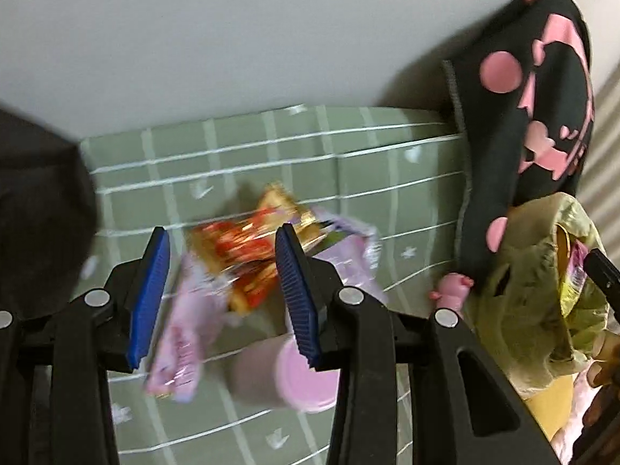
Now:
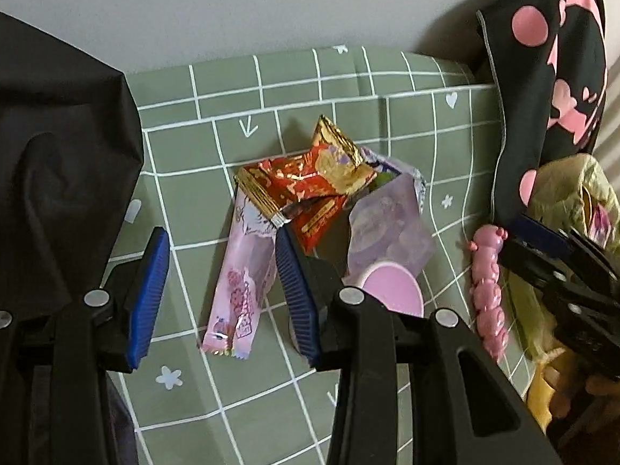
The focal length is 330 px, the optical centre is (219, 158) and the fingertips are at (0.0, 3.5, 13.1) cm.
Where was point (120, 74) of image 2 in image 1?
[75, 145]
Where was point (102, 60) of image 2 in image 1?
[58, 130]
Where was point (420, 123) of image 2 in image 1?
[378, 179]
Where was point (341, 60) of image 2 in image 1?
[299, 120]
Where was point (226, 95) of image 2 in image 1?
[178, 158]
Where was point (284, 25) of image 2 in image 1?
[241, 88]
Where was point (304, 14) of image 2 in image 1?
[259, 77]
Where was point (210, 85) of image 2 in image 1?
[163, 149]
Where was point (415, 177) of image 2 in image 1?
[368, 234]
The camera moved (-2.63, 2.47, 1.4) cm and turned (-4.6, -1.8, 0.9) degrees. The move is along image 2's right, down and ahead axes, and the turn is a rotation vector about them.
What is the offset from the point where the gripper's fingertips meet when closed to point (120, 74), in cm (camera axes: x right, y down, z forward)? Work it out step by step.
Same point in image 1: (75, 145)
Lens distortion: small
Corrected for the turn = (75, 145) rotated by (4.6, 1.8, -0.9) degrees = (86, 121)
Disparity in y = 121 - 74 = 47 px
Pixels from centre = 121 - 158 = -37 px
Depth = (focal length * move down - pixels from centre * move ahead) / disparity = (330 * 2.47 - (-37) * 1.4) / 47 = (815.1 - (-51.8)) / 47 = 866.9 / 47 = 18.4 cm
Right of the camera: about -5.8 cm
Down from the camera: about -4.9 cm
From the fingertips = (right, down, depth) - fingertips = (-5.8, -4.9, 18.4) - (0.0, 3.5, 13.1) = (-5.8, -8.4, 5.3) cm
Between the fingers? no
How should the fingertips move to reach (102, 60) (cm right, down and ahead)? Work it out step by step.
Same point in image 1: (58, 130)
Lens distortion: too large to triangulate
Depth: about 20.0 cm
Right of the camera: about -7.7 cm
Down from the camera: about -6.4 cm
From the fingertips = (right, down, depth) - fingertips = (-7.7, -6.4, 20.0) - (0.0, 3.5, 13.1) = (-7.7, -9.9, 6.9) cm
Between the fingers? no
